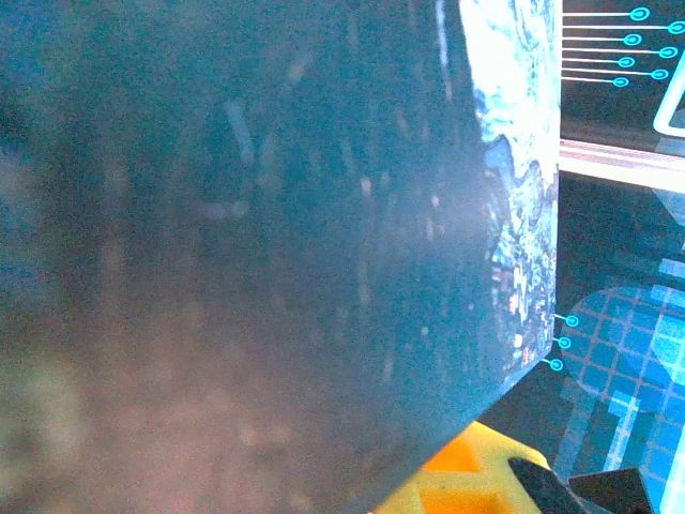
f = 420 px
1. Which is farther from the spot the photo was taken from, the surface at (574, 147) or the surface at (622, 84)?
The surface at (574, 147)
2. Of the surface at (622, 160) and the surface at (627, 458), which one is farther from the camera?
The surface at (622, 160)
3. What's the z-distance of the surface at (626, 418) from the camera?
About 59.1 cm
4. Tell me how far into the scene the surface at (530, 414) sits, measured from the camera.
About 63.9 cm
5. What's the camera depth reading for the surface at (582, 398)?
About 61.9 cm
